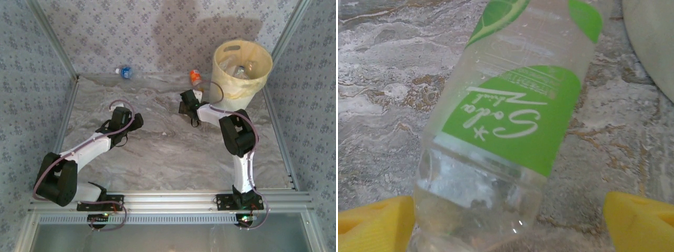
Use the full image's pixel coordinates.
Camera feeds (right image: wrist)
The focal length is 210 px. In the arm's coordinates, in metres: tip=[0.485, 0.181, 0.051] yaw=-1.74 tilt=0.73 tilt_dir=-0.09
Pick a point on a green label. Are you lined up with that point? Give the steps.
Green label: pixel (511, 115)
Where the gripper would land if lowered vertically: (509, 204)
Offset right in the picture ≈ 0.004 m
Offset up in the picture ≈ 0.032 m
Picture right, in the arm's axes = (cos(yaw), sin(yaw)) = (cos(-1.74), sin(-1.74)) = (-0.168, -0.986)
Picture up, in the arm's axes = (-sin(yaw), cos(yaw)) = (0.986, -0.168)
Move = offset right × picture right + offset up × picture up = 0.004 × (-0.168, -0.986) + 0.032 × (0.986, -0.168) = (0.031, -0.009) m
Goal = tip + move = (0.485, 0.181) + (0.031, -0.009) = (0.516, 0.172) m
Distance to move = √(0.031² + (-0.009)²) = 0.032 m
Lined up (within 0.02 m)? 0.032 ≥ 0.02, so no
